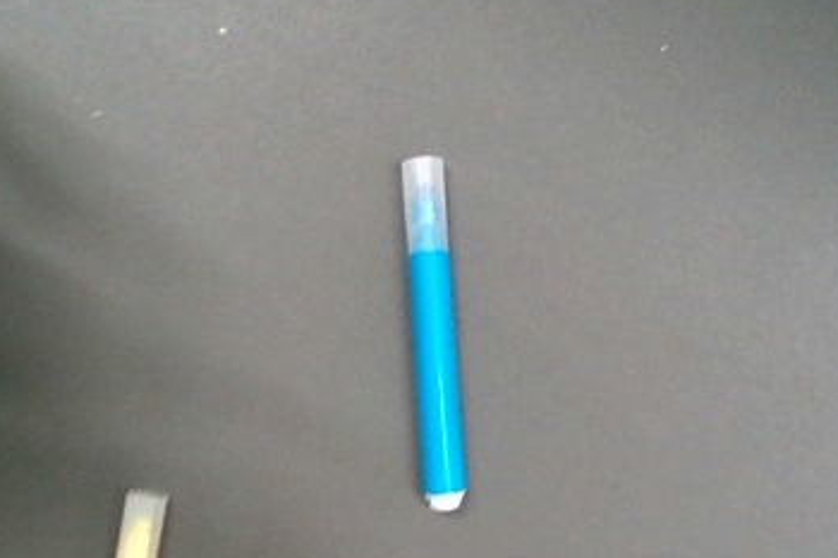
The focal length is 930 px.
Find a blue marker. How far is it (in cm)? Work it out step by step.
Location: (436, 346)
Opposite edges: (422, 156), (446, 510)
Span in pixels = √((446 - 422)² + (510 - 156)²) = 355 px
Actual span ≈ 13.4 cm
Distance from the camera = focal length × actual span / span in pixels = 930 × 13.4 / 355 = 35.1 cm
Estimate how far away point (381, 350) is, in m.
0.36
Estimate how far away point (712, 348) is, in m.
0.36
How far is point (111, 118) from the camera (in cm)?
35.6
